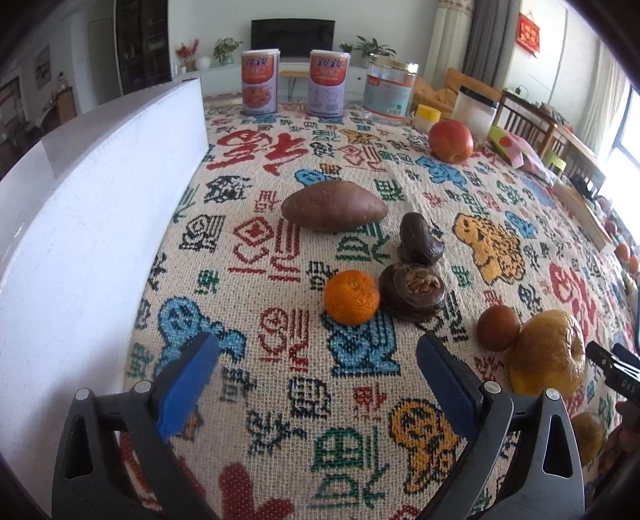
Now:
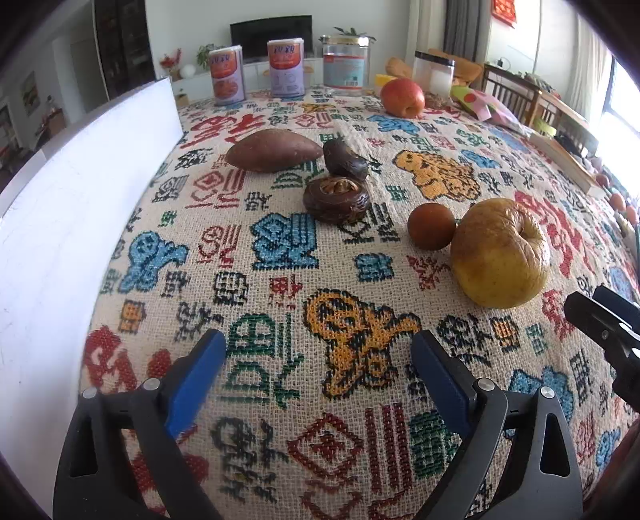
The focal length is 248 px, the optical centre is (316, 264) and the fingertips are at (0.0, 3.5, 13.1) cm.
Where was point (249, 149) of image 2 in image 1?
[316, 206]
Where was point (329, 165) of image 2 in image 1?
[408, 247]
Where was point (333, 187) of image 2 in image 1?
[420, 286]
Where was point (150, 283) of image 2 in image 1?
[199, 378]
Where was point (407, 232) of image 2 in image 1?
[475, 330]
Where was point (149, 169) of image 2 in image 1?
[172, 197]
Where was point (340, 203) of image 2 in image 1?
[427, 306]
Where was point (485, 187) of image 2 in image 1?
[528, 263]
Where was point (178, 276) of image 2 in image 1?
[239, 376]
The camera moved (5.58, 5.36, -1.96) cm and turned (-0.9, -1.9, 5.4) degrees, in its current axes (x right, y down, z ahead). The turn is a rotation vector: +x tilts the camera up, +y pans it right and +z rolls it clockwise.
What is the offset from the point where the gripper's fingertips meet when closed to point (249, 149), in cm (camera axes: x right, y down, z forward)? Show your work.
Same point in image 1: (316, 206)
Lens distortion: too large to triangulate
Estimated depth ≈ 18.3 cm
Right of the camera ≈ -5.5 cm
Down from the camera ≈ -9.6 cm
From the fingertips = (right, down, depth) - fingertips = (-5.5, -9.6, 18.3) - (0.0, 3.5, 13.1) = (-5.5, -13.1, 5.2) cm
Between the fingers? no
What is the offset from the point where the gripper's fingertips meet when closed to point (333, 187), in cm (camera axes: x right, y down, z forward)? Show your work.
Same point in image 1: (420, 286)
Lens distortion: small
With the camera's turn undone = (420, 286) rotated by (0.9, 1.9, -5.4) degrees = (431, 272)
Disparity in x = 431 - 333 = 98 px
Pixels from centre = 431 - 316 = 115 px
Depth = (focal length * move right - pixels from centre * move ahead) / disparity = (248 * 5.58 - 115 * (-1.96)) / 98 = (1383.84 - (-225.4)) / 98 = 1609.24 / 98 = 16.4 cm
Right of the camera ≈ 1.2 cm
Down from the camera ≈ -5.3 cm
From the fingertips = (right, down, depth) - fingertips = (1.2, -5.3, 16.4) - (0.0, 3.5, 13.1) = (1.2, -8.8, 3.3) cm
Between the fingers? no
